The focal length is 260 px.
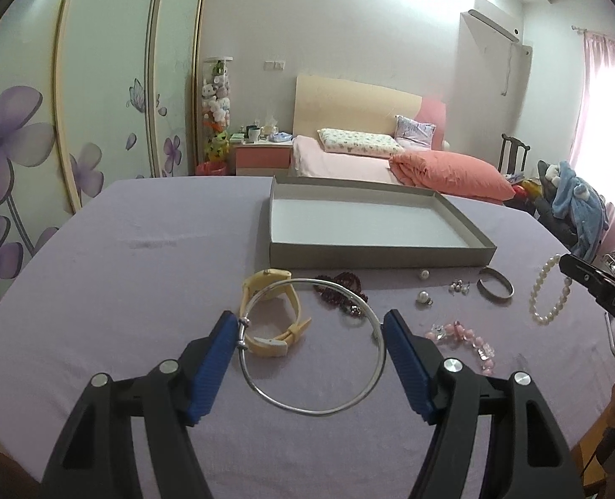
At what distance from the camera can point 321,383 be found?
183 millimetres

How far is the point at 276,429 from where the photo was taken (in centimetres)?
14.8

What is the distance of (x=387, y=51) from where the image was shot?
5.735 feet

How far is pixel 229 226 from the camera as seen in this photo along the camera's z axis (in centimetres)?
35.7

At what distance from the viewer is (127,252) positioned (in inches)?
11.25

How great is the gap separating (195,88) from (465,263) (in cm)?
230.9

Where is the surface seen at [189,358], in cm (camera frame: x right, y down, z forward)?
(-3.9, 3.5, 7.3)

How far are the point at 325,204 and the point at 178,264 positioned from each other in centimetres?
25.8

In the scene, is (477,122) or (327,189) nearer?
(327,189)

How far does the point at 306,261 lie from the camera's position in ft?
0.944

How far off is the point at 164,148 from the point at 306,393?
1.762 m

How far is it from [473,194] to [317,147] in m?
1.185

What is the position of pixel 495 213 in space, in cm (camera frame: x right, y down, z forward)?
(47.4, -9.1, 52.3)

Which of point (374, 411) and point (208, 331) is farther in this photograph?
point (208, 331)

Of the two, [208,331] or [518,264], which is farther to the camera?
[518,264]

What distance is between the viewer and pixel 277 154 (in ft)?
6.338

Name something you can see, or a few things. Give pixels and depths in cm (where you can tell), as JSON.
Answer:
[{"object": "silver cuff", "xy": [495, 287], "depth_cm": 29.1}, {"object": "empty grey tray", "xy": [376, 256], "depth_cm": 29.1}, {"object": "thin silver bangle", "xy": [312, 409]}, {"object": "pink bead bracelet", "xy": [465, 340]}, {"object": "yellow watch", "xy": [272, 312], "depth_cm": 23.8}]

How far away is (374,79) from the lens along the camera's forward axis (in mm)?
1908
